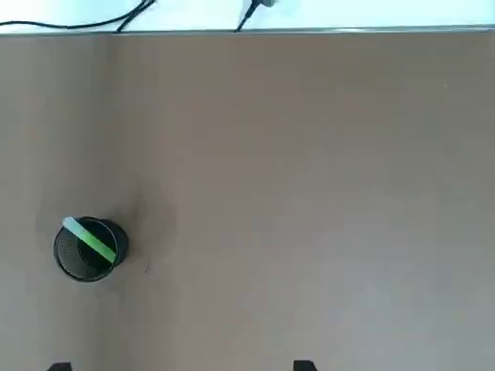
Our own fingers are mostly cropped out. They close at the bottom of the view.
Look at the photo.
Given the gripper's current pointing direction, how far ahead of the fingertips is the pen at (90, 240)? 37.4 centimetres
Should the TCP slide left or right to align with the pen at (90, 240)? left
